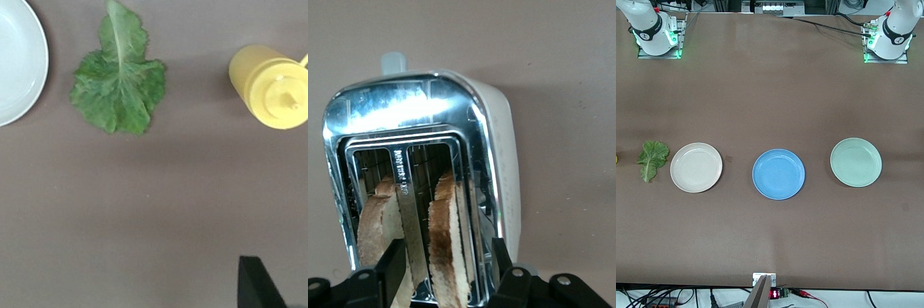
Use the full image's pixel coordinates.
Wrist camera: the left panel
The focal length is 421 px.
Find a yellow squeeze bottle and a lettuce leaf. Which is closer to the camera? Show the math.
Yellow squeeze bottle: pixel (275, 85), depth ≈ 36.7 cm
Lettuce leaf: pixel (119, 73), depth ≈ 53.0 cm
Compare the depths: 36.7 < 53.0
Answer: yellow squeeze bottle
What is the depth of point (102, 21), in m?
0.529
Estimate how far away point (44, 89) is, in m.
0.562
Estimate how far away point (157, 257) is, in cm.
61.4
